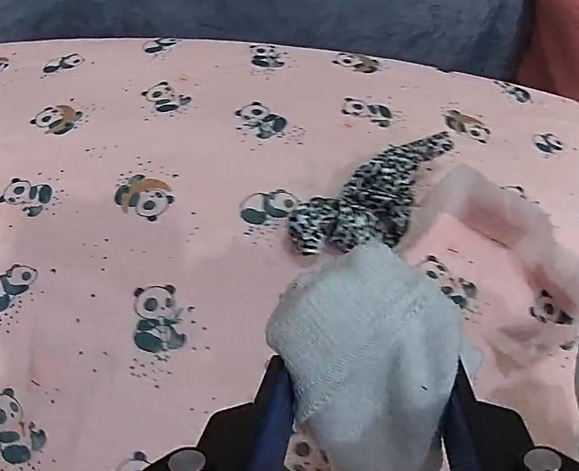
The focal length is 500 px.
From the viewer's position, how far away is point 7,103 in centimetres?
31.5

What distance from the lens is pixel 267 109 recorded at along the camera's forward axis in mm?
325

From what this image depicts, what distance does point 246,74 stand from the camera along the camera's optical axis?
34.9 centimetres

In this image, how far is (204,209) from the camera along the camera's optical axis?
27.0 cm

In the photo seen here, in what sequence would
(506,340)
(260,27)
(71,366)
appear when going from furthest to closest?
(260,27), (506,340), (71,366)

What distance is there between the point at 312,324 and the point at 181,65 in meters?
0.29

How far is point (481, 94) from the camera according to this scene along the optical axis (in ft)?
1.22

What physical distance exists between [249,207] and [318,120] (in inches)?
3.42

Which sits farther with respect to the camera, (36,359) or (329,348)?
(36,359)

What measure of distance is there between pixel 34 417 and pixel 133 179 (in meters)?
0.14

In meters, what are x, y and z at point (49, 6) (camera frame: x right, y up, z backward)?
(-0.245, 0.222, -0.417)

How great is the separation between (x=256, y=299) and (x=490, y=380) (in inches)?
4.79

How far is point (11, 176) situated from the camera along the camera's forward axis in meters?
0.28

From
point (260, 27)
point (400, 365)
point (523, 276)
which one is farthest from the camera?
point (260, 27)

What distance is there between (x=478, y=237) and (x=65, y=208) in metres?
0.24

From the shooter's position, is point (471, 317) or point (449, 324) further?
point (471, 317)

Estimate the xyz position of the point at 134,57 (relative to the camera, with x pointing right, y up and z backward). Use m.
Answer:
(-0.122, 0.134, -0.353)

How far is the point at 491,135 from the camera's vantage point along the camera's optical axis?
33.8 centimetres

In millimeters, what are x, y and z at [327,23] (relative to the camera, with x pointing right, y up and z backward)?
(38, 242, -532)

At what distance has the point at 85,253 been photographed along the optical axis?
0.808 feet

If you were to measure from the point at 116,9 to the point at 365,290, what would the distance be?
17.41 inches

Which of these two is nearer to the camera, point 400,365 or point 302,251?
point 400,365

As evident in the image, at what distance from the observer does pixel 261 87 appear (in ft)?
1.11
